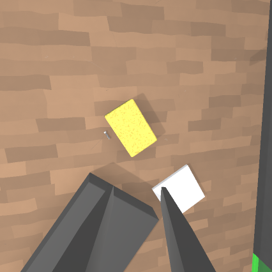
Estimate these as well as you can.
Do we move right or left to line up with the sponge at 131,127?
left

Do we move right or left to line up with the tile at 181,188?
right

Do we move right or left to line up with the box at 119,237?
left

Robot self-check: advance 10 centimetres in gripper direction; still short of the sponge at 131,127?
yes

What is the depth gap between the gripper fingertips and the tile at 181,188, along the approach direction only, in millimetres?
about 261 millimetres

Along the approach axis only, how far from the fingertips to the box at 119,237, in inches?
about 7.2 inches

